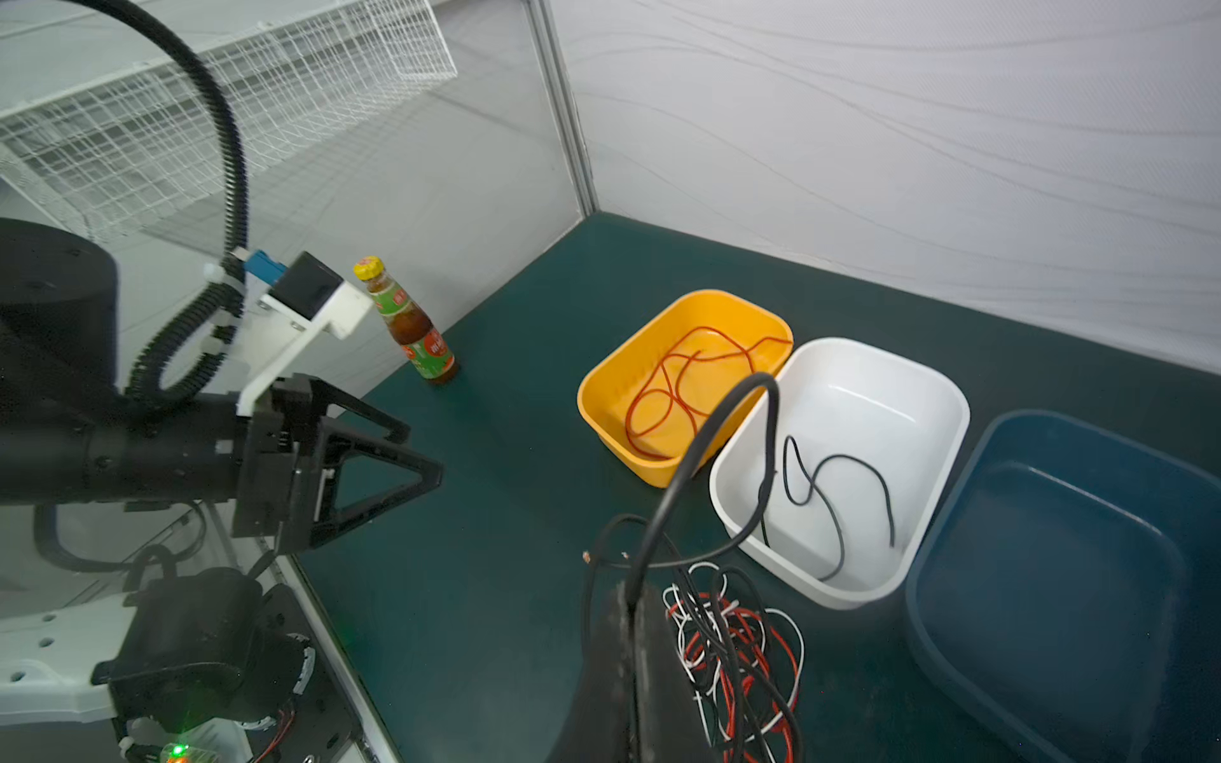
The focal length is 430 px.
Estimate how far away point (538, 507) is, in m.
0.482
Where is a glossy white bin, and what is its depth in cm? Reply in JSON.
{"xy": [867, 404], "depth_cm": 48.0}
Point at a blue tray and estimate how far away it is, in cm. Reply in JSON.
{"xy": [1066, 576], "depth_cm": 34.6}
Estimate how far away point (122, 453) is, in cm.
21.2
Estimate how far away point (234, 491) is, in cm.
24.2
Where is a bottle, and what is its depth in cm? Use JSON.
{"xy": [409, 324], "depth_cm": 57.5}
